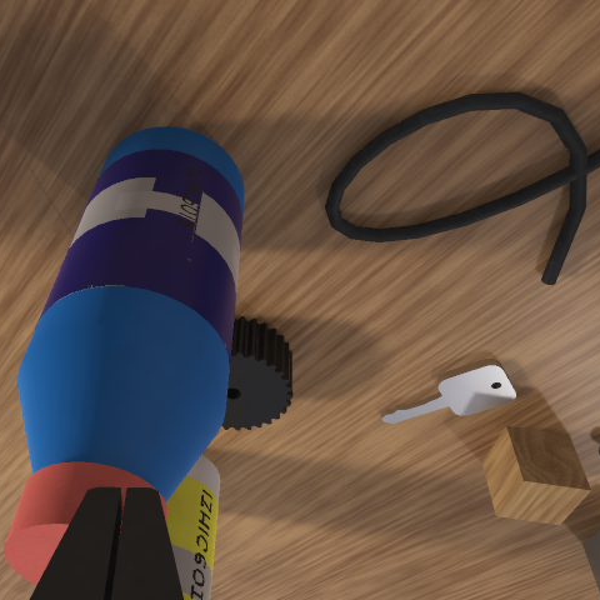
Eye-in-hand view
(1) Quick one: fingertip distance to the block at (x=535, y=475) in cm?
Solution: Estimated at 22 cm.
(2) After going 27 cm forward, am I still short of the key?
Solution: no
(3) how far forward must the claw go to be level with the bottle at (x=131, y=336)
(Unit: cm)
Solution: About 4 cm, forward only.
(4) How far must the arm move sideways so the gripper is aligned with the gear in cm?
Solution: Around 4 cm right.
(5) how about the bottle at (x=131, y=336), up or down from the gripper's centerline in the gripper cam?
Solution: Should be up.
